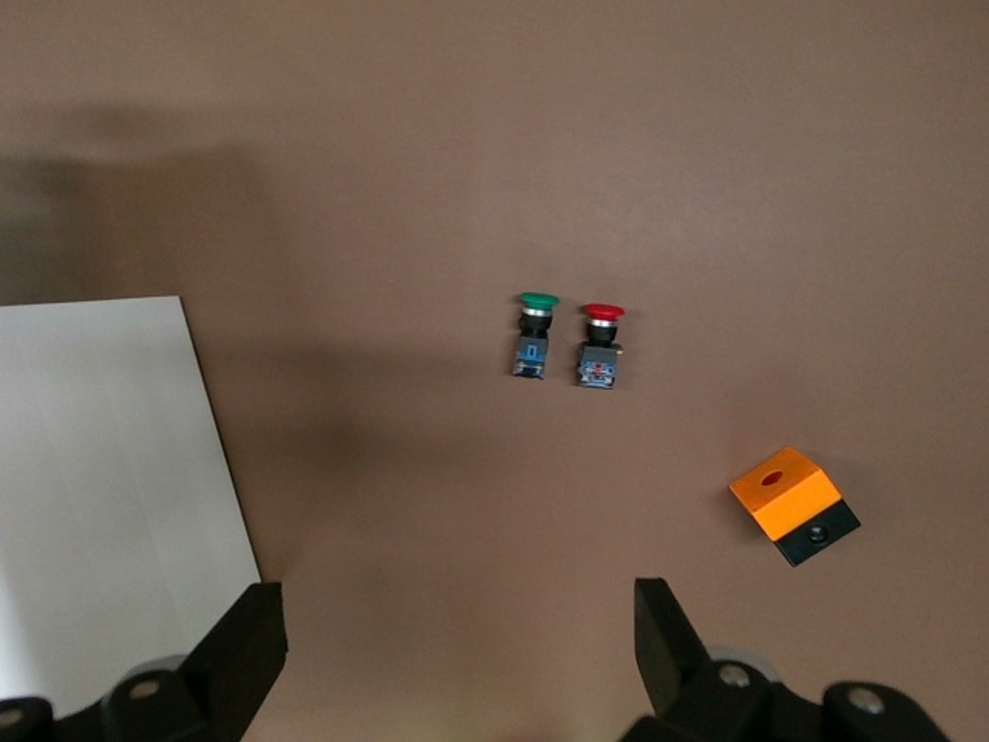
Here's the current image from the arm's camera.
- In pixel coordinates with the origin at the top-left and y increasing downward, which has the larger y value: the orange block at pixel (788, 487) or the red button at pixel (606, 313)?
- the orange block
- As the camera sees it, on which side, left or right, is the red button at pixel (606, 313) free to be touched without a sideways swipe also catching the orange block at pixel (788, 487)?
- left
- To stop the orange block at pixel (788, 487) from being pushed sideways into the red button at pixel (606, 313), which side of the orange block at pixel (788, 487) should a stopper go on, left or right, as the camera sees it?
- left
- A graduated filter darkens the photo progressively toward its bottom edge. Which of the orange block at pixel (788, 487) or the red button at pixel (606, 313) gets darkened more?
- the orange block
